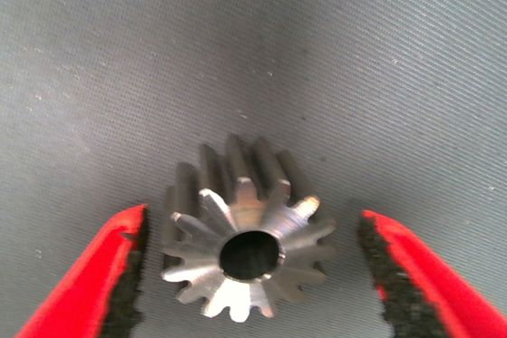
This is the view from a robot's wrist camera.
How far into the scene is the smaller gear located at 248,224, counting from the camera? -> about 7.8 cm
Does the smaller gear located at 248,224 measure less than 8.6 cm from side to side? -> yes
